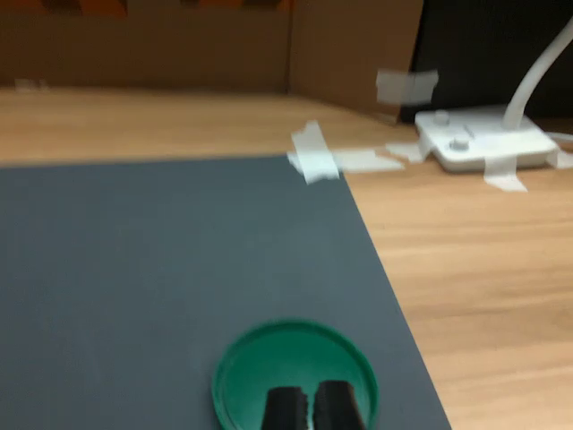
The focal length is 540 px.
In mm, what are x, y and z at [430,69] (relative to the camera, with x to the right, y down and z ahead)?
(133, -137, 512)

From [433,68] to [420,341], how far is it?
0.942ft

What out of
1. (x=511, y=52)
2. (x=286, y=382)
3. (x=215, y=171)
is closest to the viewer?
(x=286, y=382)

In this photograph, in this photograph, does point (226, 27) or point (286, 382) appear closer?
point (286, 382)

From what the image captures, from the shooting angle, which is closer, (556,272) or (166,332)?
(166,332)

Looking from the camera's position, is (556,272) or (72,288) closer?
(72,288)

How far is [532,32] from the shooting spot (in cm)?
50.5

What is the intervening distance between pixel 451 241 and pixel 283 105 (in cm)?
23.8

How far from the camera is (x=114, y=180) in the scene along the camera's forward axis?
0.434 m

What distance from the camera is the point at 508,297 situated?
1.194ft

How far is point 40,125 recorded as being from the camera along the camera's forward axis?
49.3cm

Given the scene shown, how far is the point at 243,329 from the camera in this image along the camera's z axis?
32.6cm

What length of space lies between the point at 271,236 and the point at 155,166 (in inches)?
5.05

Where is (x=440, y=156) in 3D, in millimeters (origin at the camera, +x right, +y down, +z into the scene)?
(134, -52, 478)

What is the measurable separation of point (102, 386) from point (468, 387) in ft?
0.655

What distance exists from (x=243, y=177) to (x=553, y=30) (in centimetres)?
32.0

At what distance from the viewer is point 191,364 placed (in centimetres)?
30.4

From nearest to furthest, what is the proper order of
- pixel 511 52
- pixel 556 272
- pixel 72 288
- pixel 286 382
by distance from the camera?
pixel 286 382 → pixel 72 288 → pixel 556 272 → pixel 511 52

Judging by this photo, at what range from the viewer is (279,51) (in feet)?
1.892

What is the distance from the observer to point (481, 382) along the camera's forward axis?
311 mm

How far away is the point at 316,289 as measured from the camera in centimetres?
35.6

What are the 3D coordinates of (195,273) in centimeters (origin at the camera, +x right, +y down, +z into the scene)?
(-6.1, 3.8, 35.9)

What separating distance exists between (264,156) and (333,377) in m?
0.229
